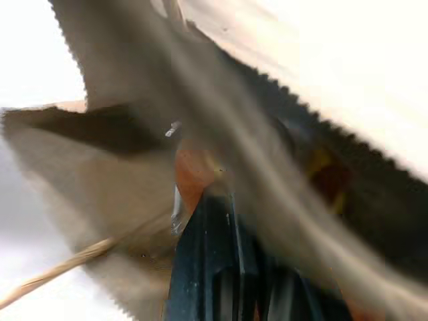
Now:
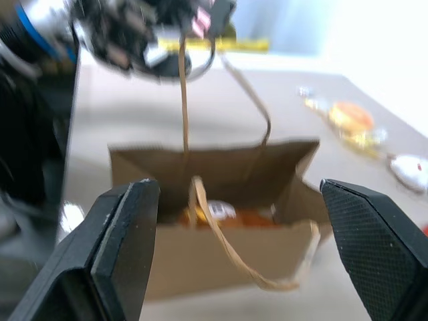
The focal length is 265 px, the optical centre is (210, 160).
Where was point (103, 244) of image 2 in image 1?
on the gripper
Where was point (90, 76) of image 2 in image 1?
out of view
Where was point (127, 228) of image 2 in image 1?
on the gripper
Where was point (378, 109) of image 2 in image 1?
out of view
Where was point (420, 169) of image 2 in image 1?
out of view
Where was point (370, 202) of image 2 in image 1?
on the gripper
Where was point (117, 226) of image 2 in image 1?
on the gripper
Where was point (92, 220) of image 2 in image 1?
on the gripper
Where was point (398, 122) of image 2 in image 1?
out of view
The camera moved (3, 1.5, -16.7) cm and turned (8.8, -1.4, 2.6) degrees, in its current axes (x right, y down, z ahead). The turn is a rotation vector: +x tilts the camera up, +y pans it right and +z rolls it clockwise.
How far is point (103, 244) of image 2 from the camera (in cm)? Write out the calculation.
Match in image 1: it moves with the camera, so can't triangulate
Depth ≈ 6.0 cm
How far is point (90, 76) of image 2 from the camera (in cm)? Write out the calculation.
Match in image 1: out of view, so can't triangulate
Depth ≈ 53.8 cm
